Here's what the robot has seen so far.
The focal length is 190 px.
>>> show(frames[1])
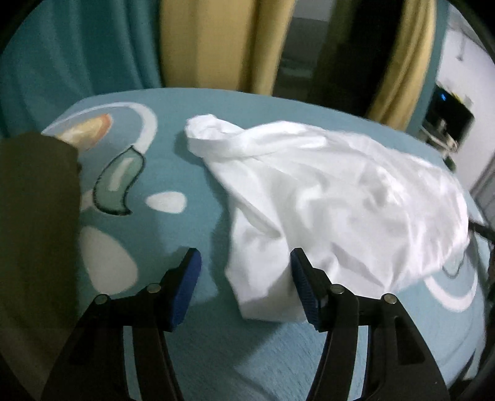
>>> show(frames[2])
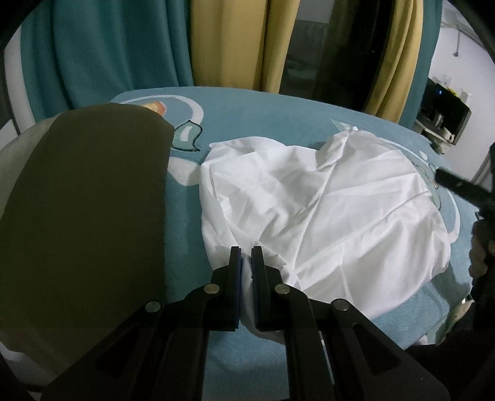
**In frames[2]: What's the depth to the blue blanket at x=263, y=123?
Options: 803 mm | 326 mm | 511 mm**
326 mm

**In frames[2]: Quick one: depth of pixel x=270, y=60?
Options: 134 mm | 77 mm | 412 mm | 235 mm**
412 mm

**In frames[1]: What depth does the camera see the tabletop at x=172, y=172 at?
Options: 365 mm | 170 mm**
170 mm

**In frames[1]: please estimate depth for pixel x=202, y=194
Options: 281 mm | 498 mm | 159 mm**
159 mm

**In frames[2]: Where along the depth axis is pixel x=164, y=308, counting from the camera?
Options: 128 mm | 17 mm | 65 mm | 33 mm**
65 mm

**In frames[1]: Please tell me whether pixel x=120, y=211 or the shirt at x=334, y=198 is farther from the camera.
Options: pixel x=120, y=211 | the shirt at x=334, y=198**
the shirt at x=334, y=198

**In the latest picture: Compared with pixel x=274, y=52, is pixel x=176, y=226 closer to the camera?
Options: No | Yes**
Yes

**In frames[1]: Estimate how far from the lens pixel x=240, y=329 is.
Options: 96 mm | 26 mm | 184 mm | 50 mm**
96 mm

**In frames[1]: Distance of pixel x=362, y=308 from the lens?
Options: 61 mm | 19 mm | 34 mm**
61 mm

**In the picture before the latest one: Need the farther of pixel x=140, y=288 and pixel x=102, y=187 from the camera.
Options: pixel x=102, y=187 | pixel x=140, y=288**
pixel x=102, y=187

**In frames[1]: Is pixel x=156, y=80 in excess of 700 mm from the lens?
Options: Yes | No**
No

